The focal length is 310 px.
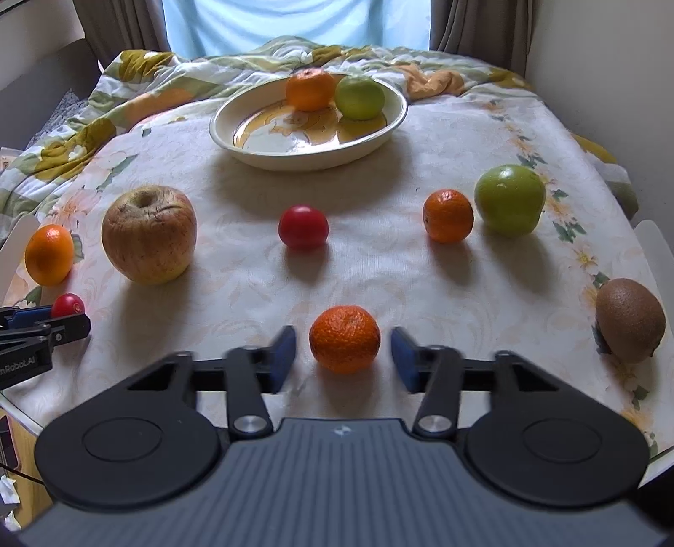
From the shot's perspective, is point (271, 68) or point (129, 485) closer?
point (129, 485)

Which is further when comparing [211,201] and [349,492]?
[211,201]

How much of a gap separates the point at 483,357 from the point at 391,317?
2.30 inches

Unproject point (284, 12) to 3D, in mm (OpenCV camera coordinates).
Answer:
(-260, -1146, 1114)

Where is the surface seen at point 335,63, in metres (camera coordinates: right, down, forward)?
(-0.019, -0.669, 0.927)

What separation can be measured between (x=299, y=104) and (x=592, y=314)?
332 millimetres

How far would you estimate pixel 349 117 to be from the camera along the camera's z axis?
0.975ft

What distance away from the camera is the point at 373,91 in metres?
0.275

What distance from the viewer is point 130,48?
0.986 m

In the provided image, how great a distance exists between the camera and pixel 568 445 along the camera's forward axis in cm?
4.1

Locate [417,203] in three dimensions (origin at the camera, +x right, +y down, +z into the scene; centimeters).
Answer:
(5.9, -4.3, 23.3)

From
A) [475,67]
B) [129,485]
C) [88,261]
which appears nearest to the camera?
[129,485]

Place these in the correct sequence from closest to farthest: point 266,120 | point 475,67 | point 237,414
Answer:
1. point 237,414
2. point 266,120
3. point 475,67

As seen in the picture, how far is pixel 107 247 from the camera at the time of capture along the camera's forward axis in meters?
0.159

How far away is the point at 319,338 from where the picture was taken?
0.425ft

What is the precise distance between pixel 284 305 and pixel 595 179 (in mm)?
319

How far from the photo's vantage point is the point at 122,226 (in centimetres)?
15.5

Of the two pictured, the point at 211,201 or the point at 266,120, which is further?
the point at 266,120

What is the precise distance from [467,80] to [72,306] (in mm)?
1033

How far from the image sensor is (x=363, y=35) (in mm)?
1203

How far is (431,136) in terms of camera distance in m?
0.294

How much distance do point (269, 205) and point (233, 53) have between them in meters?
1.501

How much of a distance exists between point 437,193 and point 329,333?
0.123 m
